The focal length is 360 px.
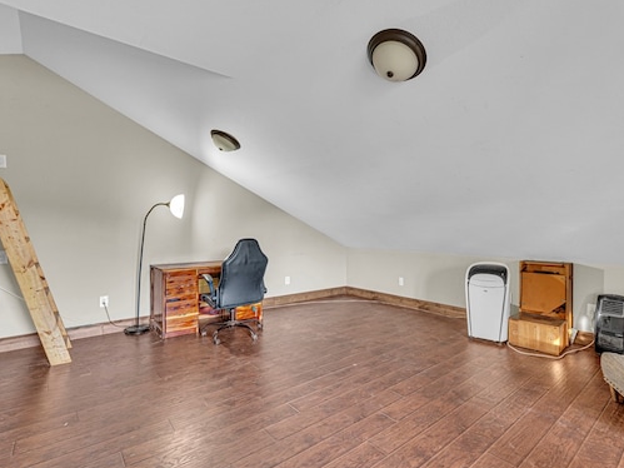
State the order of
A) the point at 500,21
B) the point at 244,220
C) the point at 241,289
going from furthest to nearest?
the point at 244,220 → the point at 241,289 → the point at 500,21

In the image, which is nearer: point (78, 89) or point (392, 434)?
point (392, 434)

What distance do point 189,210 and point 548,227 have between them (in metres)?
3.95

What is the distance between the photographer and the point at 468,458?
1859mm

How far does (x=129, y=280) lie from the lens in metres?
4.27

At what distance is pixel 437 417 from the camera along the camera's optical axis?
2.26m

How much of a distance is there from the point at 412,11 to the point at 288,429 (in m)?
2.32

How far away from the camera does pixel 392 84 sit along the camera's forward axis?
210cm

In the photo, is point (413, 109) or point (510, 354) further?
point (510, 354)

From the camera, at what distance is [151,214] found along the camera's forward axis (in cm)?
441

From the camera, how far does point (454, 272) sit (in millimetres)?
4579

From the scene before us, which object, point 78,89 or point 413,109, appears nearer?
point 413,109

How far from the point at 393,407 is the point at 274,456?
857 mm

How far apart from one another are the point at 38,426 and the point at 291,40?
272 centimetres

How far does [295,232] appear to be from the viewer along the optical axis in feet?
18.3

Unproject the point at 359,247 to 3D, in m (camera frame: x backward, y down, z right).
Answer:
(-5.80, 0.21, 0.78)

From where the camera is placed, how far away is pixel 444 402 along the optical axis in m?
2.44

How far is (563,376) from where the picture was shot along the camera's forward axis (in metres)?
2.79

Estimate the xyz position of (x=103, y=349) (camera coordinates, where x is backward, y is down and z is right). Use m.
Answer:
(-3.67, 1.10, -1.97)

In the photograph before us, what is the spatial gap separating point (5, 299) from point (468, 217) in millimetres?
4412

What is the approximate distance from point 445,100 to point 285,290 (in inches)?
156

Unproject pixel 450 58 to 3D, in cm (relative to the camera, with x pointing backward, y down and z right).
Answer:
(-177, -89, 71)

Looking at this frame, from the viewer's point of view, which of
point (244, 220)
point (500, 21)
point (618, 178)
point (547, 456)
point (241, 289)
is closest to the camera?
point (500, 21)
